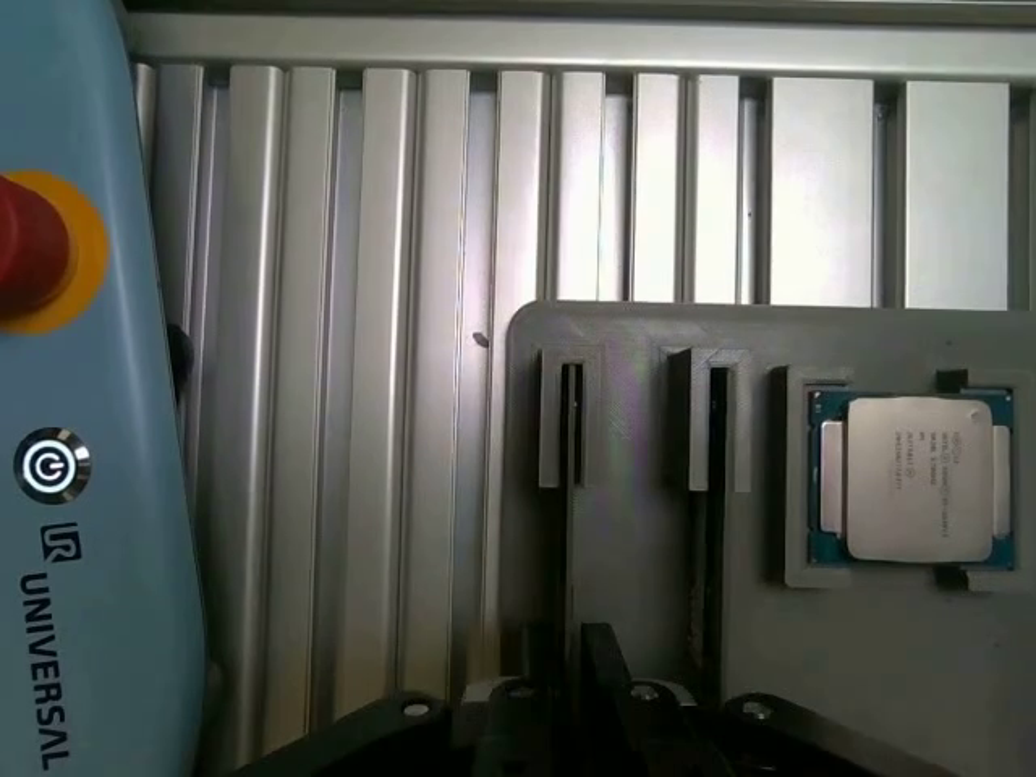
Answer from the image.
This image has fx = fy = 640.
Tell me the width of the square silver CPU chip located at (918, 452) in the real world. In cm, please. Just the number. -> 3.8
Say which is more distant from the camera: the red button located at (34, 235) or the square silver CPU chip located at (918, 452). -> square silver CPU chip
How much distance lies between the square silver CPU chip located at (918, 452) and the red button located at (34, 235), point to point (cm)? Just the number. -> 21.0
